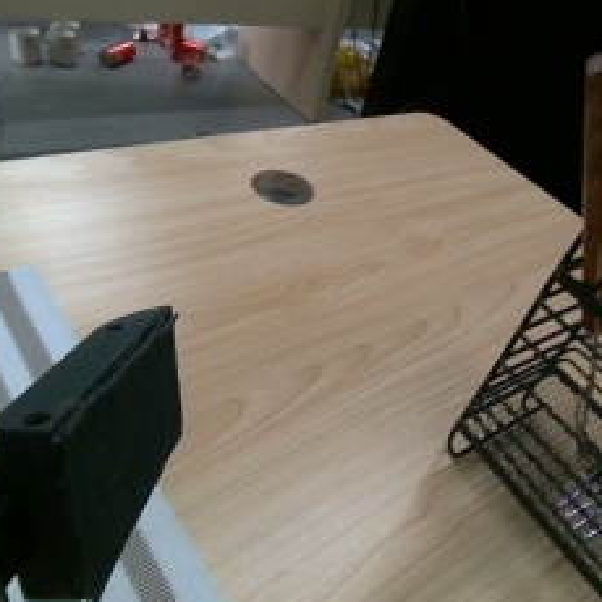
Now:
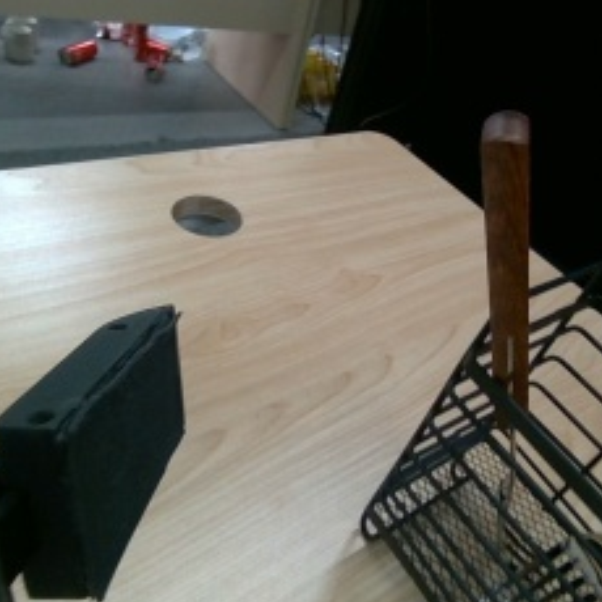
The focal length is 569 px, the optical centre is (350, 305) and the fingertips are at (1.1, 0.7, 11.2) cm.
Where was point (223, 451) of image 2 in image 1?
[323, 383]
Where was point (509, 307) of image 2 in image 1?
out of view
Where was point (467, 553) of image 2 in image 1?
[562, 453]
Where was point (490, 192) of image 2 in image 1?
[591, 115]
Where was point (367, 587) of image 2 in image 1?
[457, 495]
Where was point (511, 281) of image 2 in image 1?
out of view
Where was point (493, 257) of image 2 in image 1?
[591, 173]
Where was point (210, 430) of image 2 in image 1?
[308, 366]
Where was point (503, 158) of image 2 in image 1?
out of view
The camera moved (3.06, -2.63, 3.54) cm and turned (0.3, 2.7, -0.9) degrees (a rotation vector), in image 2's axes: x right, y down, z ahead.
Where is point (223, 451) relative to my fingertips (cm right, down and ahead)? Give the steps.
In image 1: (323, 383)
Lens distortion: small
Without the rotation = (323, 383) rotated by (-0.3, -2.7, 0.9) degrees = (295, 386)
Shift in x = 295 − 223 = 72 px
Pixels from centre = 295 − 350 = -55 px
Depth = (focal length × move right − pixels from centre × move ahead) / shift = (569 × 3.06 − (-55) × 3.54) / 72 = (1741.14 − (-194.7)) / 72 = 1935.84 / 72 = 26.9 cm
Right of the camera = (x − centre x) × depth / focal length = (223 − 350) × 26.9 / 569 = -6.0 cm
Down from the camera = (y − centre y) × depth / focal length = (451 − 305) × 26.9 / 569 = 6.9 cm
Offset = (right, down, depth) − fingertips = (-6.0, 6.9, 26.9) − (1.1, 0.7, 11.2) = (-7.1, 6.2, 15.7) cm
Would the fingertips close on that exact spot? no
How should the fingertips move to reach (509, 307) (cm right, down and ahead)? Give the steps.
In image 1: out of view, so can't triangulate
Depth ≈ 14.7 cm
Right of the camera = (x − centre x) × depth / focal length = (509 − 350) × 14.7 / 569 = 4.1 cm
Down from the camera = (y − centre y) × depth / focal length = (307 − 305) × 14.7 / 569 = 0.1 cm
Offset = (right, down, depth) − fingertips = (4.1, 0.1, 14.7) − (1.1, 0.7, 11.2) = (3.0, -0.6, 3.5) cm
Would the fingertips close on that exact spot? no
